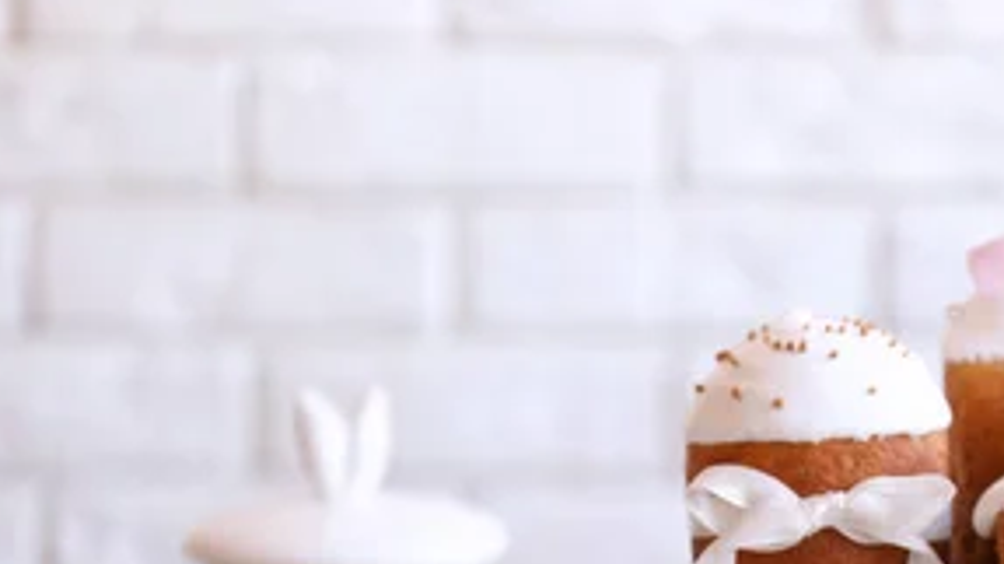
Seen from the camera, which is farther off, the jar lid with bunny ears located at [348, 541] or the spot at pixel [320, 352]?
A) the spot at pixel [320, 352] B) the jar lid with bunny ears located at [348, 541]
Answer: A
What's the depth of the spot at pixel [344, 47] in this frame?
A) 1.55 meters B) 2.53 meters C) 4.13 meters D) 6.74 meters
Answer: A
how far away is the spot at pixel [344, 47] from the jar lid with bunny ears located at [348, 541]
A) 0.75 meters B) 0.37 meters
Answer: B
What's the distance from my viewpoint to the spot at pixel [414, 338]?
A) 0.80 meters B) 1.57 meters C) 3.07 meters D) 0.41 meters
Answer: B
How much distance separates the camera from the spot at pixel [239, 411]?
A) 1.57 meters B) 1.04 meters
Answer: A
